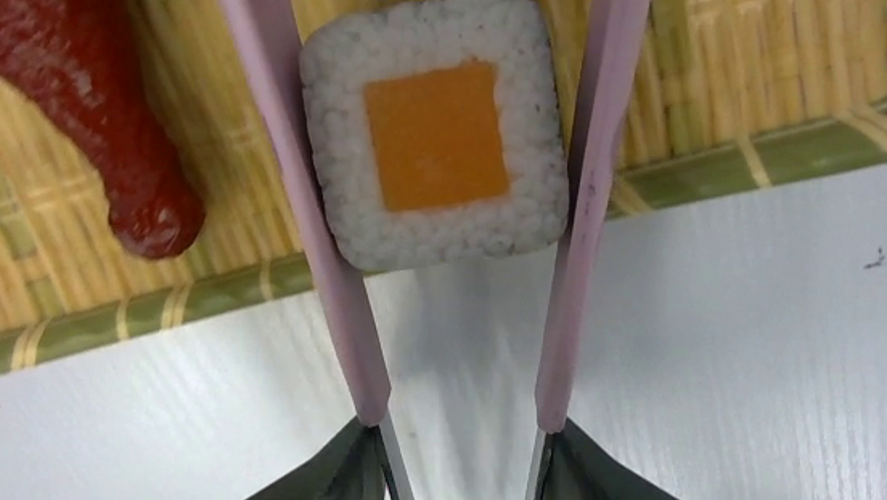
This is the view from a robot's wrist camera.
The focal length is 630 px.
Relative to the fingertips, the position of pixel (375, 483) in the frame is lower.
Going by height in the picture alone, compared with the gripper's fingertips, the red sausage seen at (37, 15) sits higher.
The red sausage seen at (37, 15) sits 0.101 m from the camera.
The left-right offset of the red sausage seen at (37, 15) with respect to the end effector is 0.069 m to the left.
